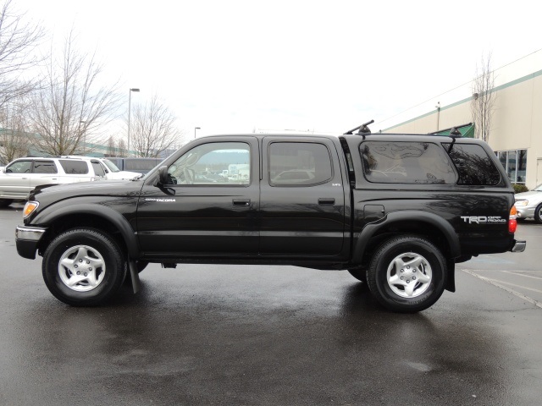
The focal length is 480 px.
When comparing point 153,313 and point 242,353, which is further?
point 153,313

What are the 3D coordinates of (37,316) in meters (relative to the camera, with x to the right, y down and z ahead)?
(-2.39, 1.17, 4.89)

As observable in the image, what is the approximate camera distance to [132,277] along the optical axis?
5.30 m

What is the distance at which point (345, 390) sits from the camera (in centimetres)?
341

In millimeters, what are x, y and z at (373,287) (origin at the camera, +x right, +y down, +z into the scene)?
(1135, 929, 5258)

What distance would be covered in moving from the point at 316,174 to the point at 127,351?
105 inches

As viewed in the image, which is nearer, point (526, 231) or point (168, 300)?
point (168, 300)

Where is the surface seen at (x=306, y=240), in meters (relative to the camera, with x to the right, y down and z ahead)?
(0.38, 0.41, 5.20)

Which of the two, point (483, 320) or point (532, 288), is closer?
point (483, 320)

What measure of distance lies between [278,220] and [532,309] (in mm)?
3150

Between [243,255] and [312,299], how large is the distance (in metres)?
1.15

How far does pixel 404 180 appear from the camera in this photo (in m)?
5.37

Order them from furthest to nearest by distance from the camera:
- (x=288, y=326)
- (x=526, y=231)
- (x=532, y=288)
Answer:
(x=526, y=231)
(x=532, y=288)
(x=288, y=326)

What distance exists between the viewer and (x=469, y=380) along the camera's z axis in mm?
3619

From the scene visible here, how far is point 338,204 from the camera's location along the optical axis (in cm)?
517

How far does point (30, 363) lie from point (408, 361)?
3040 mm

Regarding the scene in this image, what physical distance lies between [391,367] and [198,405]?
5.23 ft

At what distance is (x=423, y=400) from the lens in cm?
328

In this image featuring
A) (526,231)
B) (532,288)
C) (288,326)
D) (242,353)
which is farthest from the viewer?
(526,231)

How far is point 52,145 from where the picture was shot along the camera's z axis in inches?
998

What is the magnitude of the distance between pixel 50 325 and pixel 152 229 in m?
1.36

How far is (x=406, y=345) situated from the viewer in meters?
4.31

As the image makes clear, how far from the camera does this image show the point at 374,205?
17.0ft
